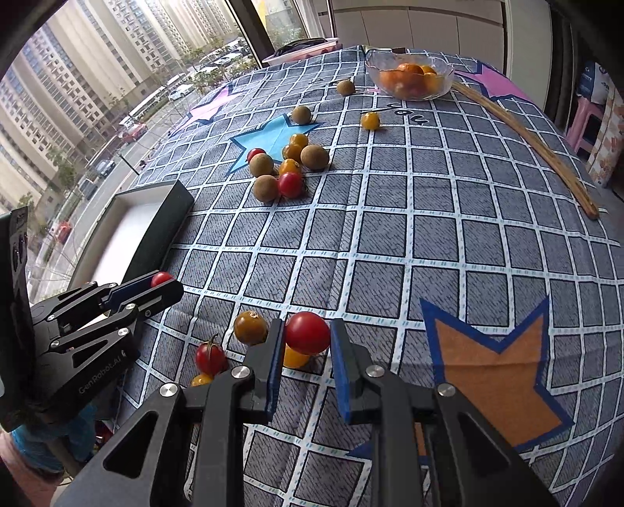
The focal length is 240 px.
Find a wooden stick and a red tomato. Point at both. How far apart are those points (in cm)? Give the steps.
Wooden stick: at (479, 99), depth ≈ 20.7 cm
Red tomato: at (306, 337), depth ≈ 11.5 cm
Gap across the image ≈ 36.5 cm
Depth gap = 20.7 - 11.5 = 9.2 cm
Total distance = √(gap across the image² + depth gap²) = √(36.5² + 9.2²) = 37.6 cm
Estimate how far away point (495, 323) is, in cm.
11.5
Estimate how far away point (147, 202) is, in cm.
30.3
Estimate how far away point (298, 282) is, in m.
0.171
